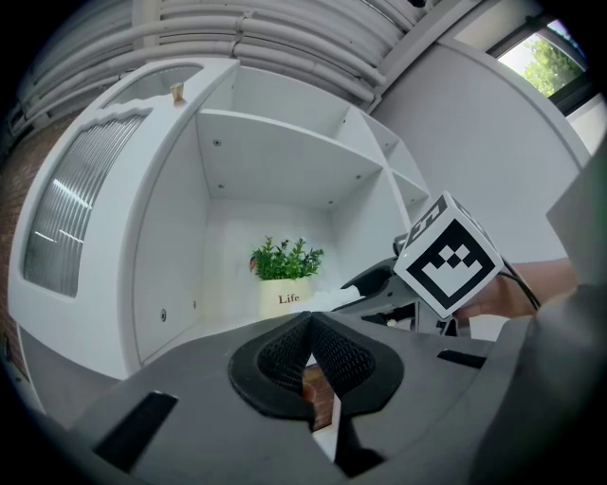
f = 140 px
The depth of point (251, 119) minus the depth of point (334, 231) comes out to -30.5 centimeters.
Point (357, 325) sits 8.0 centimeters from the camera.
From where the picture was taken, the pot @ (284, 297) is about 25.2 centimeters away.
